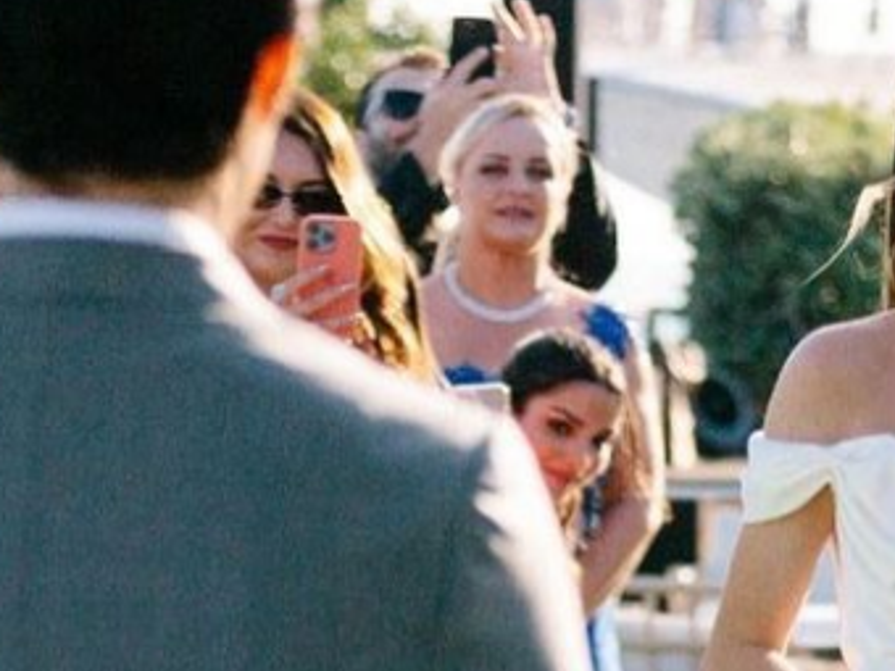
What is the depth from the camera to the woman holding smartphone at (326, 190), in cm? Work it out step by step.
Opposite edges: (296, 92), (438, 382)
Physical size parallel to the image plane ≈ 42.1 cm
Size in pixels = √((438 − 296)² + (382 − 92)²) = 323 px
Focal length ≈ 5930 px
Depth = focal length × physical size / size in pixels = 5930 × 42.1 / 323 = 772.9 cm
